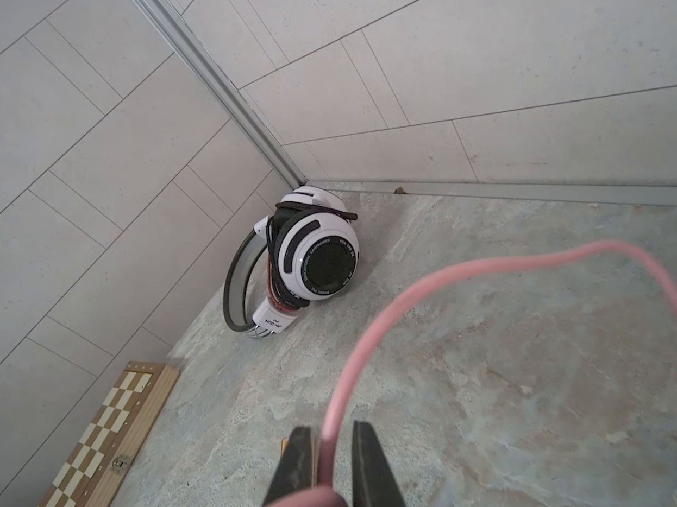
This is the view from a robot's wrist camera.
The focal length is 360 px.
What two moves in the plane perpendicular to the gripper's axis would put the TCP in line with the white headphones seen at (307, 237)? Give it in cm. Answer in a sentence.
Move the gripper 2.1 cm to the left and 9.1 cm down.

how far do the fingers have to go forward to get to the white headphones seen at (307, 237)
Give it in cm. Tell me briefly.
28.9 cm more.

